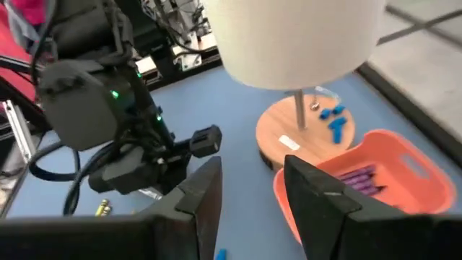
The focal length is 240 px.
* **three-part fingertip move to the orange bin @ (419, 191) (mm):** right: 196, down: 98, forward: 118
